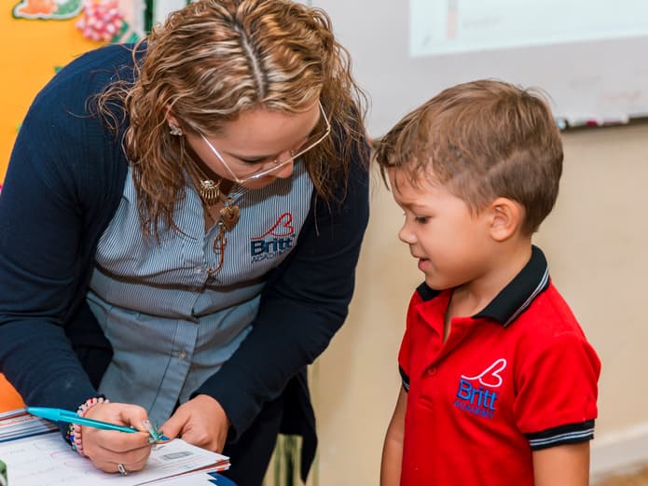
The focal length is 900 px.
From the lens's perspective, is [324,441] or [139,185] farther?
[324,441]

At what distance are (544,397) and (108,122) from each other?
2.11 feet

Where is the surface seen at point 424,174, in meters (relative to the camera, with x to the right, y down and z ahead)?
(0.13, -0.09, 1.16)

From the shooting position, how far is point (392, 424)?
1348mm

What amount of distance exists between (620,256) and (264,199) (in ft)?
5.23

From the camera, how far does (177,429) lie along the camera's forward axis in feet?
3.96

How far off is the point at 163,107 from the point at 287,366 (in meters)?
0.47

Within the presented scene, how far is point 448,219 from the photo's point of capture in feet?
3.78

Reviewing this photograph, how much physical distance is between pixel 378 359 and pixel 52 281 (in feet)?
4.05

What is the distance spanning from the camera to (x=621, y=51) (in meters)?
2.34

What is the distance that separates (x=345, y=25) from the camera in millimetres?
1933

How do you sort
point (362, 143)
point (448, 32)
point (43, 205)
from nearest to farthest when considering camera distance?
point (43, 205)
point (362, 143)
point (448, 32)

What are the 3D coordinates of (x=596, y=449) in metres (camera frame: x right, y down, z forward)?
(0.81, 0.61, 2.69)

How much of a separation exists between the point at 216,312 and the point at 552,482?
1.84 feet

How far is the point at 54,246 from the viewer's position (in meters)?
1.16

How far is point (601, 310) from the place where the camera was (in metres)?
2.60

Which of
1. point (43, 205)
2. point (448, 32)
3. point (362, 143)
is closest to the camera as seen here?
point (43, 205)

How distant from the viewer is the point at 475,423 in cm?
118

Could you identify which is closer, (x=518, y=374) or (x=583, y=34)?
(x=518, y=374)

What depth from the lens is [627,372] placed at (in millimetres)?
2699

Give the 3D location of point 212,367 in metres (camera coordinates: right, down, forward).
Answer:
(-0.17, 0.19, 1.41)

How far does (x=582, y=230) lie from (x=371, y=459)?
847 millimetres

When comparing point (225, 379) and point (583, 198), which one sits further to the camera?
point (583, 198)
